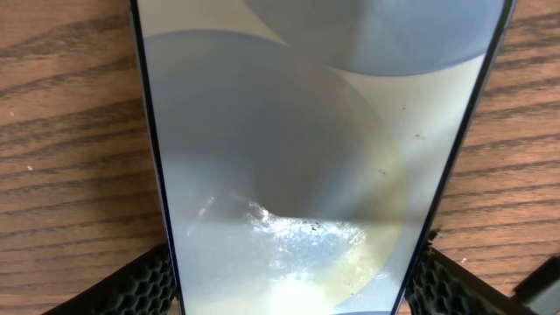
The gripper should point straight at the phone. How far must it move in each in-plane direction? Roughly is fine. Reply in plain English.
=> 1 centimeter to the right and 6 centimeters up.
